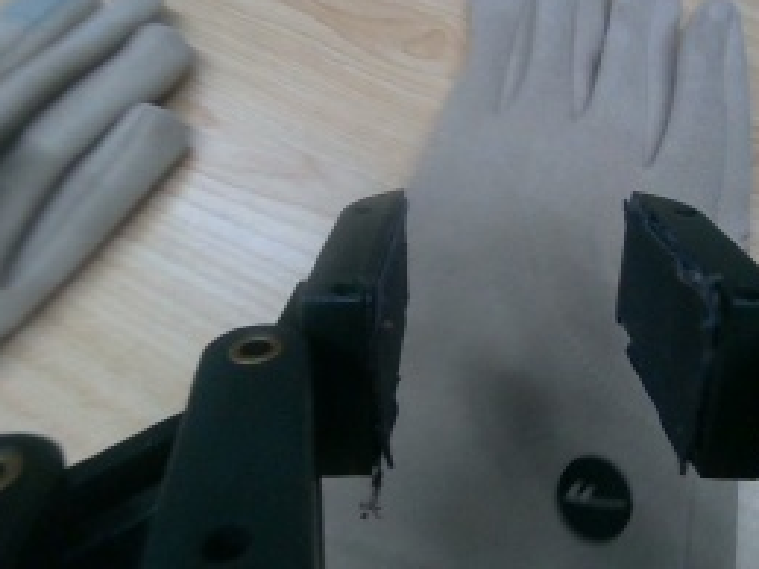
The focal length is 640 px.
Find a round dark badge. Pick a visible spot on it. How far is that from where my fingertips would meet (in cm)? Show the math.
Where the fingertips would meet: pixel (503, 253), depth: about 11.2 cm
Round dark badge: pixel (593, 491), depth: about 12.0 cm
Ahead = object depth - fingertip depth = 12.0 - 11.2 = 0.8 cm
Right of the fingertips: about 1.8 cm
Down from the fingertips: about 4.6 cm
Total distance = sqrt(ahead^2 + right^2 + down^2) = sqrt(0.8^2 + 1.8^2 + 4.6^2) = 5.0 cm
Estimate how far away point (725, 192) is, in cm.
15.8
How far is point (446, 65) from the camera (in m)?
0.198
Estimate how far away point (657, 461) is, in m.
0.125
